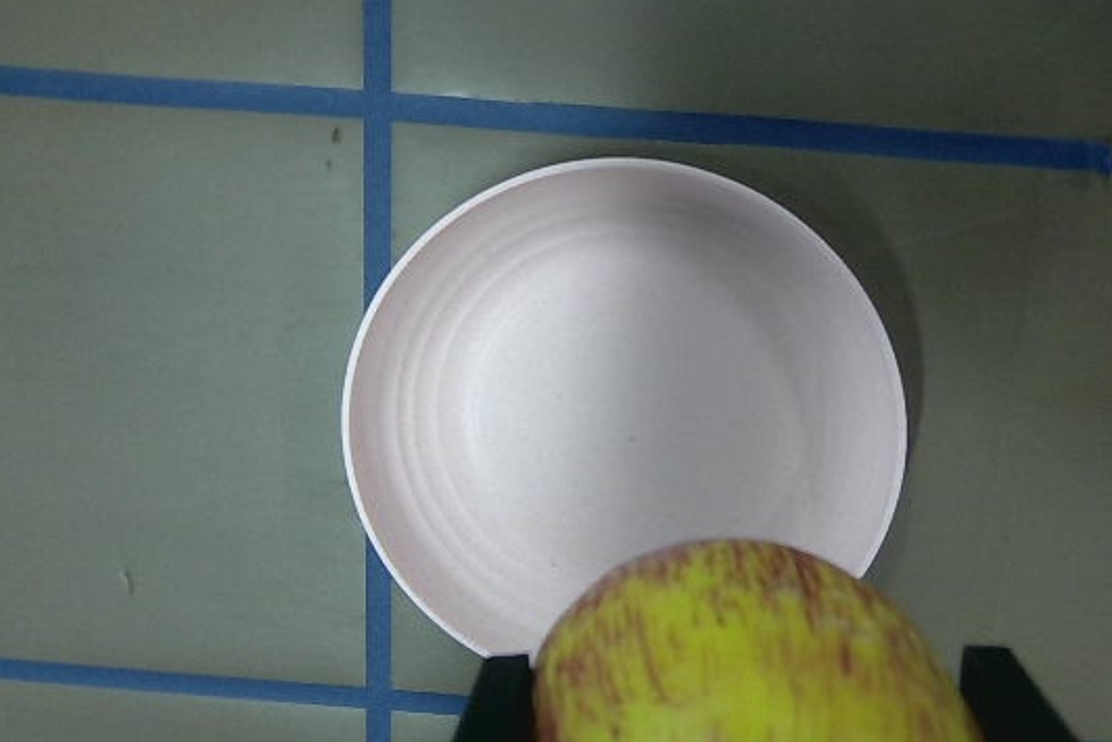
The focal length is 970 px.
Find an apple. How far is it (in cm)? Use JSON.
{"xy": [734, 694], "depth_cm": 11.7}
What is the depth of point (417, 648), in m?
0.395
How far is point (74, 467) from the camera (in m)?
0.379
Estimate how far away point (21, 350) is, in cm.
36.8
